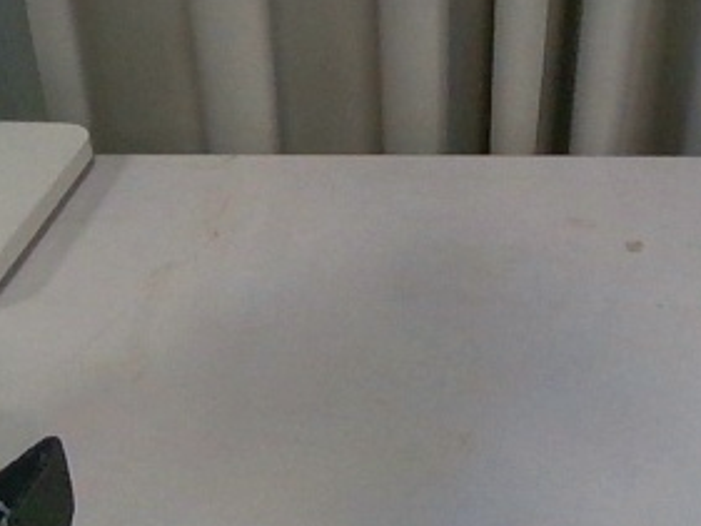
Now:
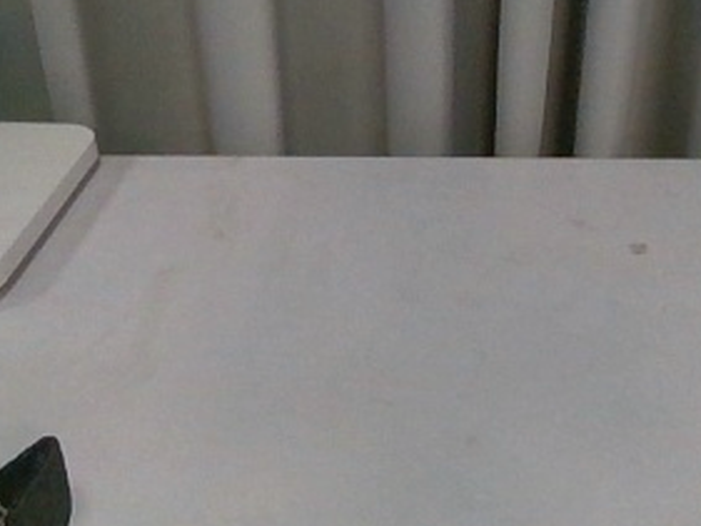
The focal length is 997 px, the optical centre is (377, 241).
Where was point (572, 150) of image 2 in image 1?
[567, 148]
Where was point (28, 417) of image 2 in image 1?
[21, 416]
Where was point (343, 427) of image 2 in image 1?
[337, 426]
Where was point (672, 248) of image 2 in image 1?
[667, 245]
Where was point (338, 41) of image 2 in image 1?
[332, 39]
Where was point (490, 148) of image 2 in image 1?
[485, 145]
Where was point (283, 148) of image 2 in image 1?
[278, 146]
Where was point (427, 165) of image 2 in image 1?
[423, 163]
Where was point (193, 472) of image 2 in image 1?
[187, 471]
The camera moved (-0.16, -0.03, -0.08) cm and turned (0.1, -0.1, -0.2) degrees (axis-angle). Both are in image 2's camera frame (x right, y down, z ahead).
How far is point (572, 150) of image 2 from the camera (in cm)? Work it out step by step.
Same point in image 1: (567, 148)
Lens distortion: small
Corrected for the turn = (567, 148) rotated by (-0.1, 0.1, 0.2) degrees = (569, 150)
Parallax in x = 569 − 572 = -3 px, too small to triangulate
Depth by eye ≈ 58.8 cm
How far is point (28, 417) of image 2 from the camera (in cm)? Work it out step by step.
Same point in image 1: (21, 416)
Lens distortion: small
Corrected for the turn = (21, 416) rotated by (-0.1, 0.1, 0.2) degrees = (22, 416)
Parallax in x = 22 − 28 = -6 px, too small to triangulate
Depth by eye ≈ 37.1 cm
